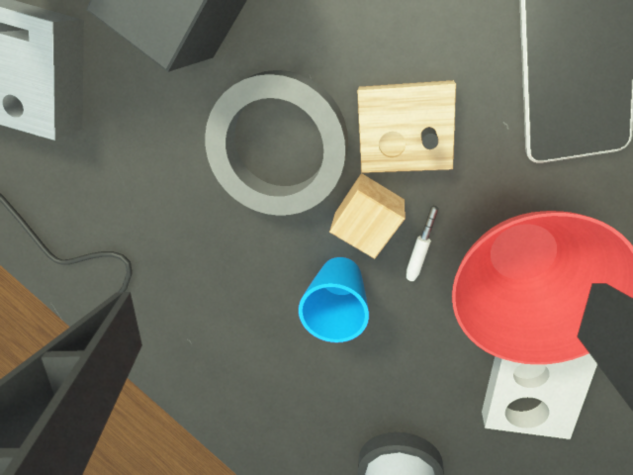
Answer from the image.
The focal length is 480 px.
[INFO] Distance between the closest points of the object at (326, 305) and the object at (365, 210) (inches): 1
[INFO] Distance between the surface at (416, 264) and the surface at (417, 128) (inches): 5
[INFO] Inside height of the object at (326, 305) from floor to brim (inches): 2
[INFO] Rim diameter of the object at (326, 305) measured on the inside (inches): 2
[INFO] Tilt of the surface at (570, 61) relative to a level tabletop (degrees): 0
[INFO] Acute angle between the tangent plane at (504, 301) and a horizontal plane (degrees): 57
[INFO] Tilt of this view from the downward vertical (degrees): 28
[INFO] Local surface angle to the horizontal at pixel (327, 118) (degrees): 0
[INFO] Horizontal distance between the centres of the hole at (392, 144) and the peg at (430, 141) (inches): 1
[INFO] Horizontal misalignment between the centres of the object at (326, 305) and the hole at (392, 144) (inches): 5
